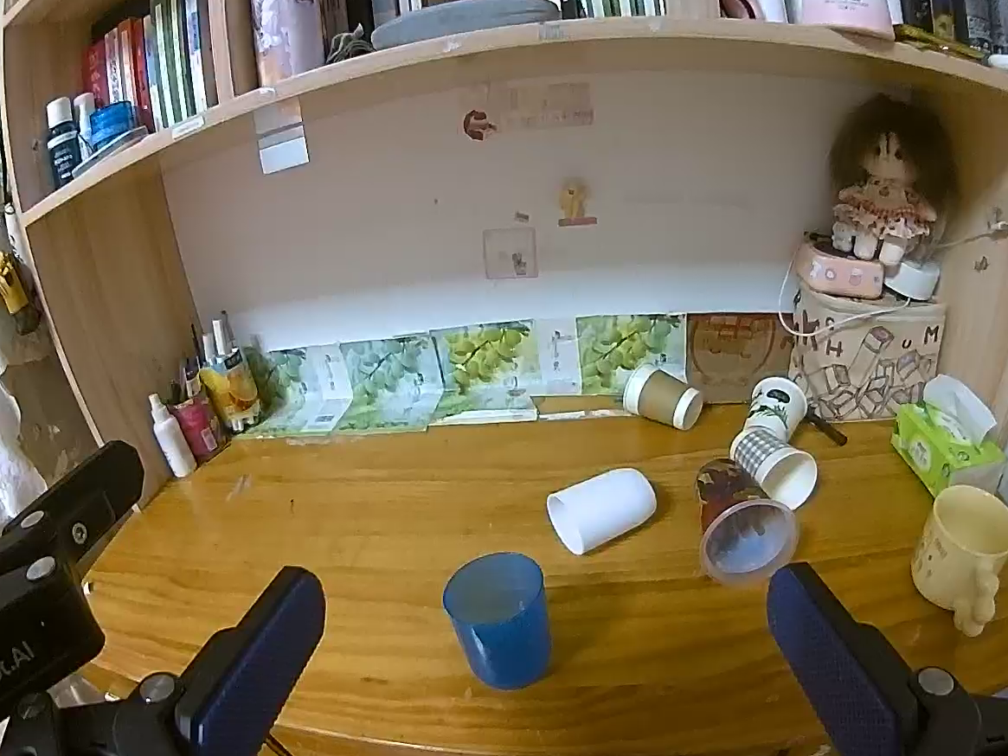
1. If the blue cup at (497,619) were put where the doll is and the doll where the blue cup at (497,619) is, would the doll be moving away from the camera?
No
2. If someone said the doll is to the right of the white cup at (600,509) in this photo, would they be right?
Yes
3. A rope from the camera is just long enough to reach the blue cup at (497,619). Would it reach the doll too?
No
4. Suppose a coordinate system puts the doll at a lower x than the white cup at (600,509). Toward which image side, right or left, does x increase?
Left
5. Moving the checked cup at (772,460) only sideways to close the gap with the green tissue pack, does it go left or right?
Right
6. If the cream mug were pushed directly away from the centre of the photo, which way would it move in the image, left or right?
Right
